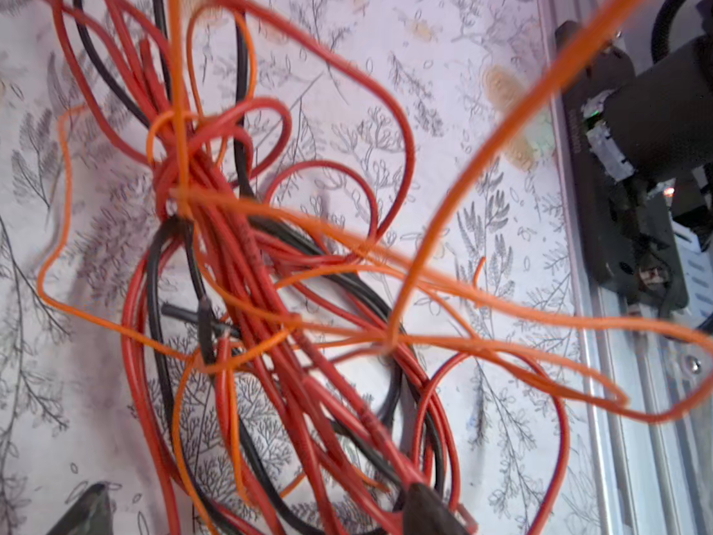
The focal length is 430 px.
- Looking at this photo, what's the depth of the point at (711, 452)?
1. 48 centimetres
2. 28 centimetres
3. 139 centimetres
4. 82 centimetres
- 2
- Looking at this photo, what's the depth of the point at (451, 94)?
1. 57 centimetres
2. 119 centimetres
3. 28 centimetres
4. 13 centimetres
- 3
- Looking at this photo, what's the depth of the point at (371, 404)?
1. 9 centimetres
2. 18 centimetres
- 2
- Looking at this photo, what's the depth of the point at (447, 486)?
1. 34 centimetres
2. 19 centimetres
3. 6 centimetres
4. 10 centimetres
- 2
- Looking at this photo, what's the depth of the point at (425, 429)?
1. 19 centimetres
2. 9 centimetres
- 1
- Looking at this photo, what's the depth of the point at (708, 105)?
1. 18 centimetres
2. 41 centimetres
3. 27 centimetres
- 3
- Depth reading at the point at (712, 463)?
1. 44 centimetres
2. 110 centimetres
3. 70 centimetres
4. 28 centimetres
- 4
